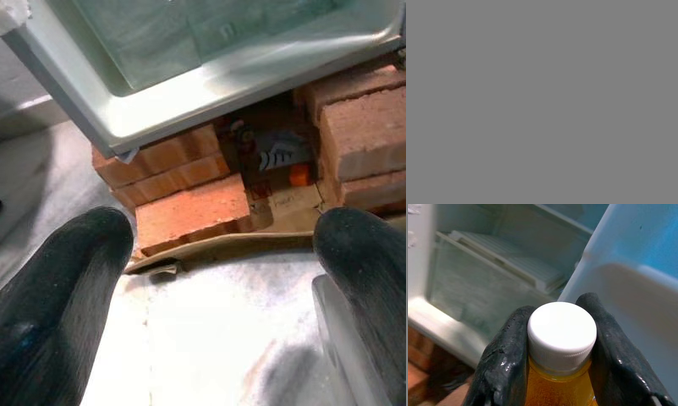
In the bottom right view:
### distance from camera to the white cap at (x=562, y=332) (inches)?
Close to 2.6 inches.

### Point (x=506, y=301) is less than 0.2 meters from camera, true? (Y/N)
N

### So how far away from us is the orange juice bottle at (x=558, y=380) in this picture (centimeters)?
About 7.1 centimeters.

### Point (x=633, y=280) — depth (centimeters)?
It's roughly 14.5 centimeters from the lens.

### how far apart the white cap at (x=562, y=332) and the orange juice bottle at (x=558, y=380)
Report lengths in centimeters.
About 2.2 centimeters apart.

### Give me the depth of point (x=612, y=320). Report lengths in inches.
Somewhere near 2.8 inches.

